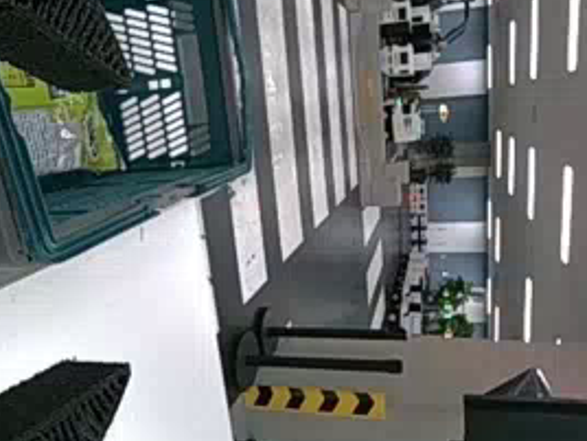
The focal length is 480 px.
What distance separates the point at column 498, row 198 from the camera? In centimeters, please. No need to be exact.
1195 centimeters
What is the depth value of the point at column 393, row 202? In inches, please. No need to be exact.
266 inches
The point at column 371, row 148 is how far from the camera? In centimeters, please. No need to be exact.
707 centimeters
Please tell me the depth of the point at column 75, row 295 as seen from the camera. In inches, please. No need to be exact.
19 inches
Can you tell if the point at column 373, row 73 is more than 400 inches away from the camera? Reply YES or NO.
NO
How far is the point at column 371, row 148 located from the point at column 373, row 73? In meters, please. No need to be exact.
1.19 meters
